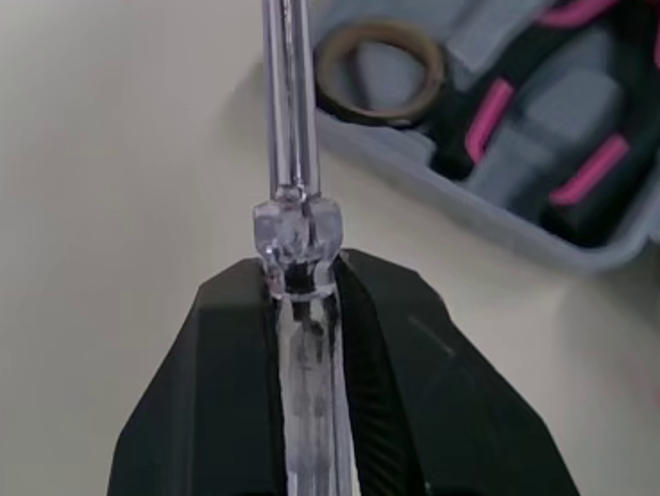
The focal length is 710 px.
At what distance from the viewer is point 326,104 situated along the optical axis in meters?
0.222

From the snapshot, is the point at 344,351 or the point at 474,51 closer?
the point at 344,351

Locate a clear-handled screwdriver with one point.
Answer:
[285, 63]

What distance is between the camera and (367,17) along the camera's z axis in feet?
0.781

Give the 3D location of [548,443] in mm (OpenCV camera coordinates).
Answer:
(19, 17, 66)

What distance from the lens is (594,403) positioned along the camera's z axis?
196 mm

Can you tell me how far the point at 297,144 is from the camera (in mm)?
103

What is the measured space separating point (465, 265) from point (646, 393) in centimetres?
5.6

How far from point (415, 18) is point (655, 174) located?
0.287ft

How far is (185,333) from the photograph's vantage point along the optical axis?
0.256ft

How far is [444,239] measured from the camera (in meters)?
0.218

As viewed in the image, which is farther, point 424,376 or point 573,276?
point 573,276

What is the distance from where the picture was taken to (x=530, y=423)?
68mm

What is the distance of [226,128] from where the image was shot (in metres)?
0.238

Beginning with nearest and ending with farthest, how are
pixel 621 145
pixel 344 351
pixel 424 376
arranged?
1. pixel 424 376
2. pixel 344 351
3. pixel 621 145

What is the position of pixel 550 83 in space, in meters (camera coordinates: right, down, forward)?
(0.067, -0.051, 0.223)

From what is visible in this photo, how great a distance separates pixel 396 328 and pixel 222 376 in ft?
0.063

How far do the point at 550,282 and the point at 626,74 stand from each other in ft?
0.219
